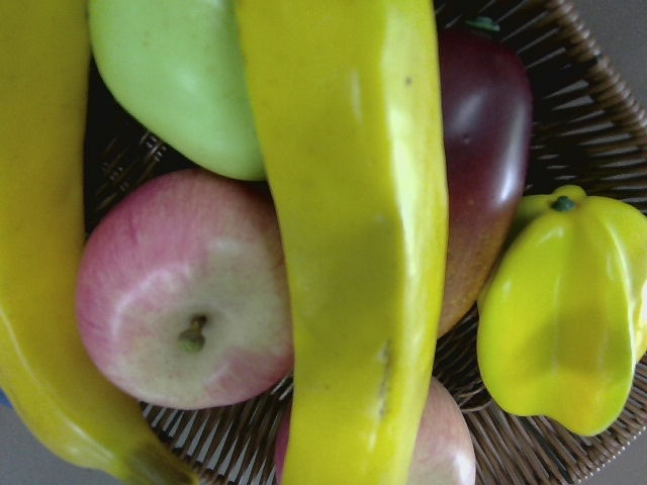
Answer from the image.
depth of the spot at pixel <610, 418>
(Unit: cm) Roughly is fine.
17

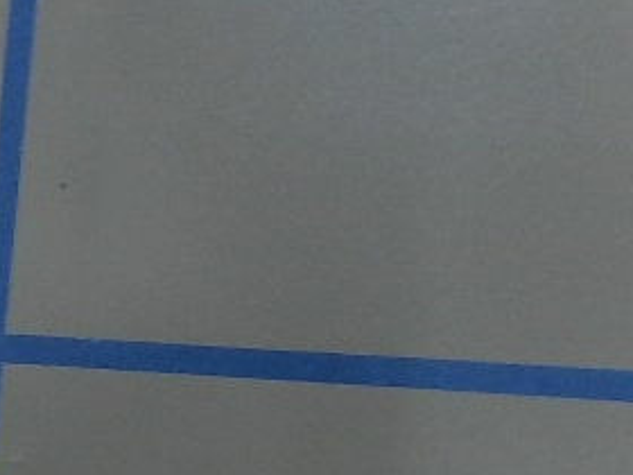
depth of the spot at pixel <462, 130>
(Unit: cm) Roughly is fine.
36

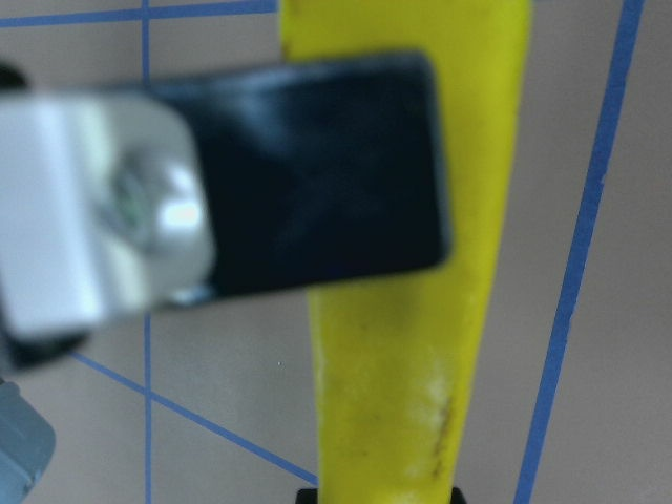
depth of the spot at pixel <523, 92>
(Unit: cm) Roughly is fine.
30

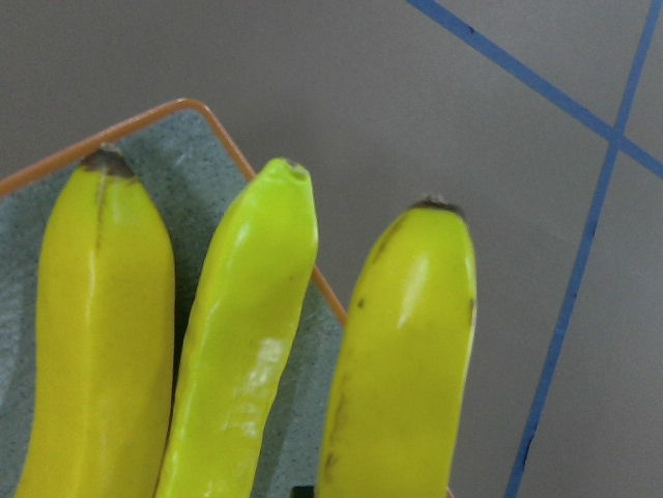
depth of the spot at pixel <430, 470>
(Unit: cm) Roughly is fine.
12

